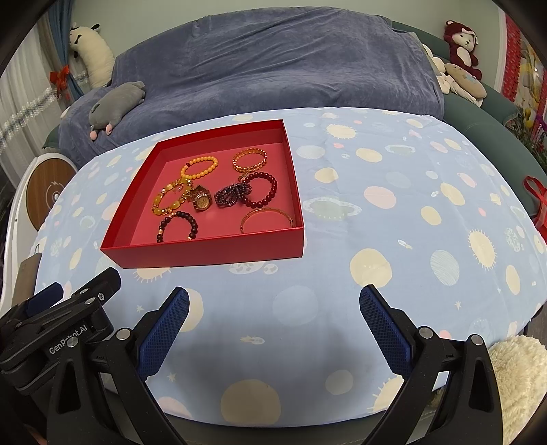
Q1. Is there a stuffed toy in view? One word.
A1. Yes

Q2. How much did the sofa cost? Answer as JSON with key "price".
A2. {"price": "can't tell from the photo"}

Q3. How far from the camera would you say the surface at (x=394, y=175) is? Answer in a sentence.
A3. The surface at (x=394, y=175) is at a depth of 28.8 cm.

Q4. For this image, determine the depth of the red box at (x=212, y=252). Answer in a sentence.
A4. Along the camera's viewing axis, the red box at (x=212, y=252) is 20.2 cm out.

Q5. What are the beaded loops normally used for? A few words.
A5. Wearing on the wrist

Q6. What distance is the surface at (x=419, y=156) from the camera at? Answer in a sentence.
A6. The depth of the surface at (x=419, y=156) is 31.9 cm.

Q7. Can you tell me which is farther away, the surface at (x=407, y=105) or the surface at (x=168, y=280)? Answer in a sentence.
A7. Out of the surface at (x=407, y=105) and the surface at (x=168, y=280), the one further from the camera is the surface at (x=407, y=105).

